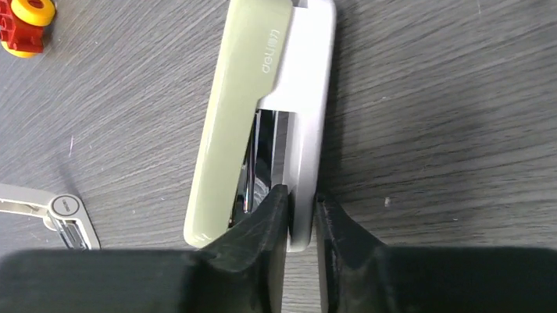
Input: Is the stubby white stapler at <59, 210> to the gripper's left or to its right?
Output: left
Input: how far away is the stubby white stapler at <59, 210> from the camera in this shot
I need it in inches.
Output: around 11.9 inches
